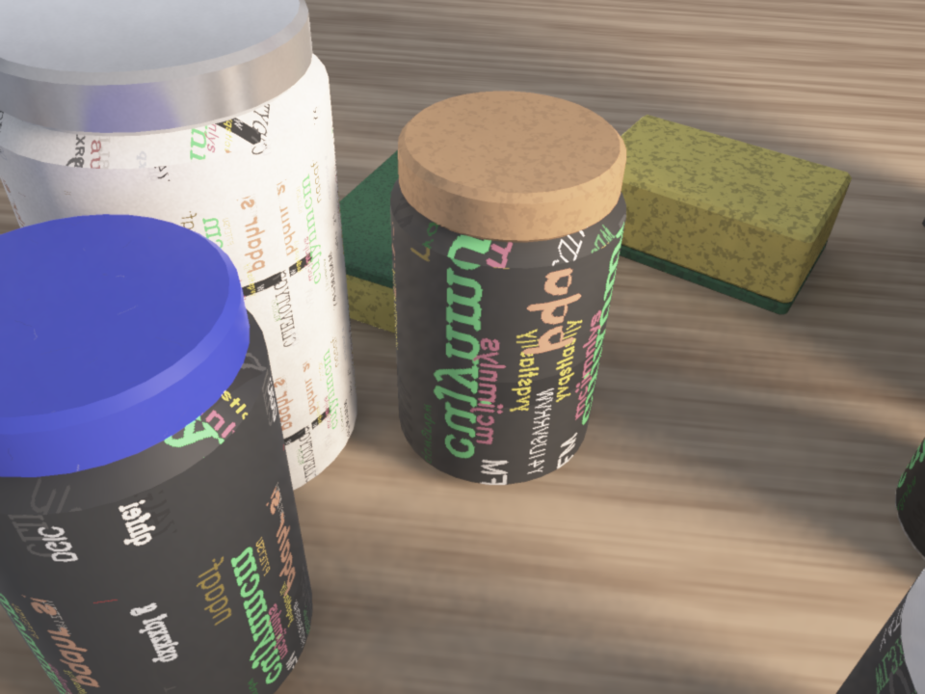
(1) Depth reading at the sponge at <726, 211>?
Solution: I'd say 34.6cm.
(2) What's the depth to the jar at <503, 280>?
Solution: Estimated at 21.9cm.
(3) How far apart are the spot at <241, 215> and the spot at <567, 117> in real space, point to point?
Solution: I'd say 10.0cm.
